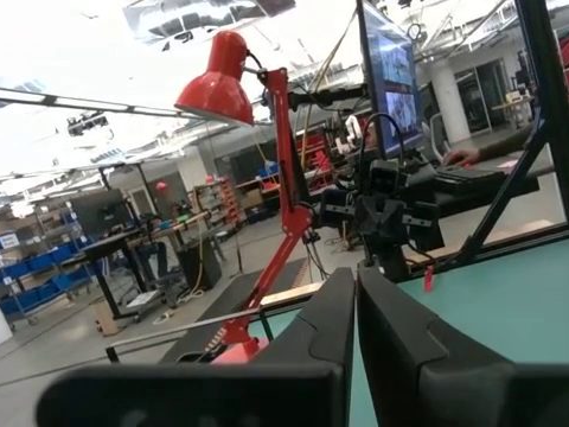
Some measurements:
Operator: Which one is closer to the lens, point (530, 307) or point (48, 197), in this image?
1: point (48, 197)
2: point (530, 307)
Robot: 2
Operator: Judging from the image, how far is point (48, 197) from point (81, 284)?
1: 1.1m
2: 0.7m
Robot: 1
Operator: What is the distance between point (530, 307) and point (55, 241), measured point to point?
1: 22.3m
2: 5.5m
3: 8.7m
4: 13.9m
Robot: 2
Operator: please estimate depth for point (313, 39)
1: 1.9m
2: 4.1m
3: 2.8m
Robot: 2
